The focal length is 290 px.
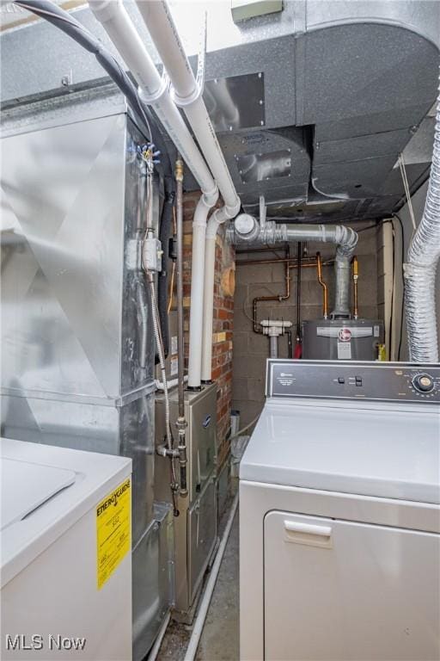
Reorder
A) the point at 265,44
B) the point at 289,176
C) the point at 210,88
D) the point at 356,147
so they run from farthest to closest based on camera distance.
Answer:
the point at 289,176 > the point at 356,147 > the point at 210,88 > the point at 265,44

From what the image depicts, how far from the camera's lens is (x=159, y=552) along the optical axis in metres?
1.32

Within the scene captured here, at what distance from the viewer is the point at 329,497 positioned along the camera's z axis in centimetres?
74

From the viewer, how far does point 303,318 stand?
2.65m

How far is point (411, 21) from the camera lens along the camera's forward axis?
875 millimetres

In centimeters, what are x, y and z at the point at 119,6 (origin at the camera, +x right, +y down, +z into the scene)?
(-24, -76, 69)

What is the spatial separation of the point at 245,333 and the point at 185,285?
1147 mm

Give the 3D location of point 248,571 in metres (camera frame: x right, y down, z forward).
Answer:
(0.08, 0.66, 0.81)

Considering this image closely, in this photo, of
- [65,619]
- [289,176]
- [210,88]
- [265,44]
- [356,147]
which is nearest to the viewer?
[65,619]

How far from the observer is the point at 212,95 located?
117cm

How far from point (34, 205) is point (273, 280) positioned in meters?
1.99

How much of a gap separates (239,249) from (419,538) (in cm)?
242

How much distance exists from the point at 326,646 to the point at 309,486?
430mm

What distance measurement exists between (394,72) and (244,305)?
1924mm

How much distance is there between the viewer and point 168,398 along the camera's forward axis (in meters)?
1.36

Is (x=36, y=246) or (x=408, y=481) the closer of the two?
(x=408, y=481)

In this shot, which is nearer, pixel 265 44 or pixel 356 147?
pixel 265 44

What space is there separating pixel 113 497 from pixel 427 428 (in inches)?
41.2

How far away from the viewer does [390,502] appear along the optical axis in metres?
0.70

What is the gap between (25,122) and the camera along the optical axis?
3.99 ft

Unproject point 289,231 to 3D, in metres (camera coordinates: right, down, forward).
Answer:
(0.52, -0.75, 2.21)

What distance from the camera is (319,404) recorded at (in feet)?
4.17
